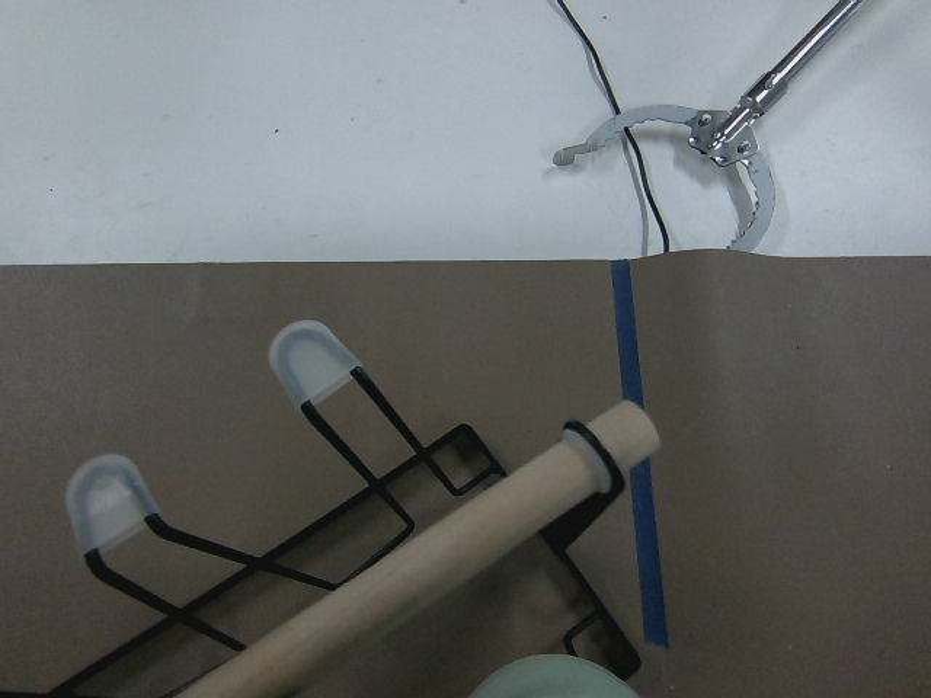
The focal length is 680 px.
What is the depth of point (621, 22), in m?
0.57
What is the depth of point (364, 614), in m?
0.14
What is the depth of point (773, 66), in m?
0.56
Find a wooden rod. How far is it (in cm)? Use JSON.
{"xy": [438, 569], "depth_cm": 14.4}
